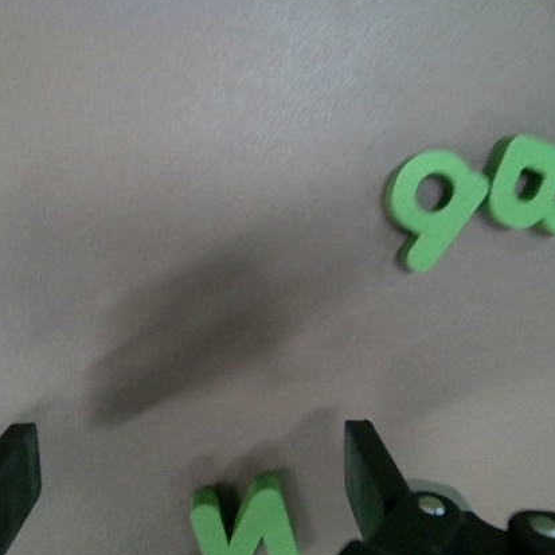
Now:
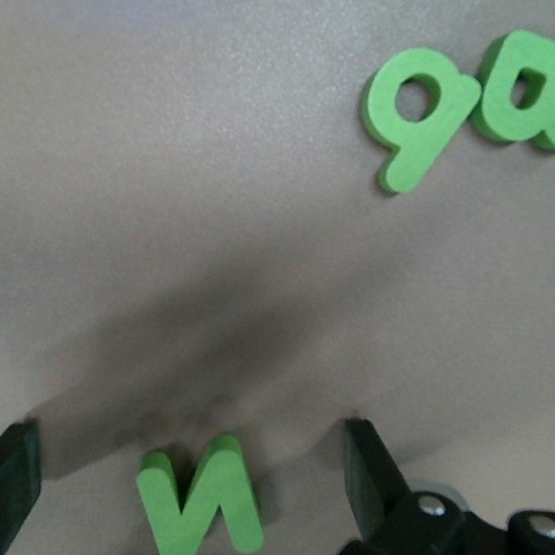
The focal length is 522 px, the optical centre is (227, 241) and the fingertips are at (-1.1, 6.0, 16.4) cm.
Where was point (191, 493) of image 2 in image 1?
[237, 526]
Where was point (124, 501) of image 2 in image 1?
[178, 533]
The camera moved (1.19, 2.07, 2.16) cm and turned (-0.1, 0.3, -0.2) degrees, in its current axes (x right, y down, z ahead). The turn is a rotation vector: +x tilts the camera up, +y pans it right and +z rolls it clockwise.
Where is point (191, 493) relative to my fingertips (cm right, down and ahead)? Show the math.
In image 1: (237, 526)
Lens distortion: small
Without the rotation = (237, 526) rotated by (0.1, -0.3, 0.2) degrees = (233, 525)
Shift in x = 233 - 191 = 42 px
Pixels from centre = 233 - 227 = 6 px
Depth = (focal length * move right - pixels from centre * move ahead) / shift = (522 * 1.19 - 6 * 2.16) / 42 = (621.18 - 12.96) / 42 = 608.22 / 42 = 14.5 cm
Right of the camera = (x - centre x) * depth / focal length = (191 - 227) * 14.5 / 522 = -1.0 cm
Down from the camera = (y - centre y) * depth / focal length = (493 - 241) * 14.5 / 522 = 7.0 cm
Offset = (right, down, depth) - fingertips = (-1.0, 7.0, 14.5) - (-1.1, 6.0, 16.4) = (0.1, 1.0, -1.9) cm
Is that point where the fingertips would close? yes
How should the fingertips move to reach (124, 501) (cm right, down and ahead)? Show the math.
In image 1: (178, 533)
Lens distortion: small
Without the rotation = (178, 533) rotated by (0.1, -0.3, 0.2) degrees = (174, 532)
Shift in x = 174 - 124 = 50 px
Pixels from centre = 174 - 227 = -53 px
Depth = (focal length * move right - pixels from centre * move ahead) / shift = (522 * 1.19 - (-53) * 2.16) / 50 = (621.18 - (-114.48)) / 50 = 735.66 / 50 = 14.7 cm
Right of the camera = (x - centre x) * depth / focal length = (124 - 227) * 14.7 / 522 = -2.9 cm
Down from the camera = (y - centre y) * depth / focal length = (501 - 241) * 14.7 / 522 = 7.3 cm
Offset = (right, down, depth) - fingertips = (-2.9, 7.3, 14.7) - (-1.1, 6.0, 16.4) = (-1.8, 1.3, -1.7) cm
Is that point where the fingertips would close? maybe
